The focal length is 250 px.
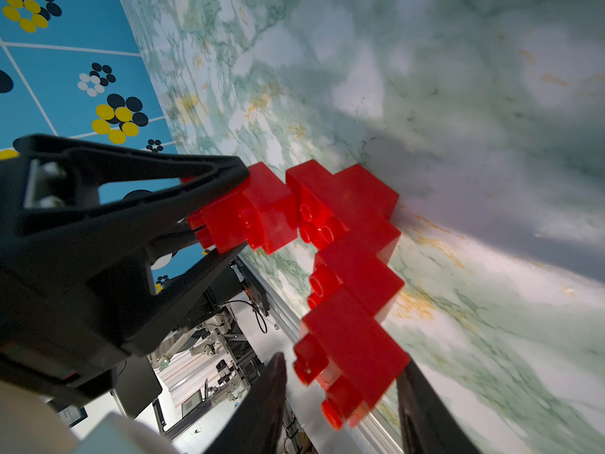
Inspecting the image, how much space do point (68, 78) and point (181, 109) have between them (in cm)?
29.0

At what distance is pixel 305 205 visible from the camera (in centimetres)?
12.4

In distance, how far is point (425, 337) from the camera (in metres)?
0.148

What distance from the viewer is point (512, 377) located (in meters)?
0.110

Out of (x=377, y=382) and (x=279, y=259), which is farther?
(x=279, y=259)

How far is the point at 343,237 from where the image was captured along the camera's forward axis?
0.103 m

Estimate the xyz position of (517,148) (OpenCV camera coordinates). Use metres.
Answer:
(0.072, -0.025, 0.076)

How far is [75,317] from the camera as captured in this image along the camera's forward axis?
0.103 meters

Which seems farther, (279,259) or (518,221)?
(279,259)

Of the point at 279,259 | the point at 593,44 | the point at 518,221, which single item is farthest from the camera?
the point at 279,259

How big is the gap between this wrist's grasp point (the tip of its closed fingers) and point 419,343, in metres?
0.089

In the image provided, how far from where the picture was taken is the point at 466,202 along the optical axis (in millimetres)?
97

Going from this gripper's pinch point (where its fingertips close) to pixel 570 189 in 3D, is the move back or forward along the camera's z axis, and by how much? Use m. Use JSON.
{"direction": "back", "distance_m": 0.027}

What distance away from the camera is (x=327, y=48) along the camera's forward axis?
0.410ft

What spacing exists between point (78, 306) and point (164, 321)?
0.032 meters

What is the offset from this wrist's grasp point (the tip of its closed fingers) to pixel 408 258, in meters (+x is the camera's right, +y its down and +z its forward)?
(0.046, -0.033, 0.039)

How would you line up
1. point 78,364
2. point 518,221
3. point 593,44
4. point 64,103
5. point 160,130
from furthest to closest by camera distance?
1. point 160,130
2. point 64,103
3. point 78,364
4. point 518,221
5. point 593,44

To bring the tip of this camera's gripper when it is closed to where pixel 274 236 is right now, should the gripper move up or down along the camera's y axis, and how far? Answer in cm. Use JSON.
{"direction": "up", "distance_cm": 4.5}

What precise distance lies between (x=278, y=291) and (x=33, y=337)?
0.905 feet

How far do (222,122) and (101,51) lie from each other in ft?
1.389

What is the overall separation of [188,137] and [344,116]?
1.168 ft

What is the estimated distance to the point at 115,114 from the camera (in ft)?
1.846

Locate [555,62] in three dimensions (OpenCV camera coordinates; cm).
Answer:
(7.1, -4.3, 6.1)

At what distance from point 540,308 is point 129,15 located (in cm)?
59.0

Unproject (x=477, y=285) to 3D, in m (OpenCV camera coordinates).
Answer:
(0.080, 0.025, 0.107)

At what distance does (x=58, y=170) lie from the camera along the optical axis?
11.1 centimetres

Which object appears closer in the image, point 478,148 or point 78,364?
point 478,148
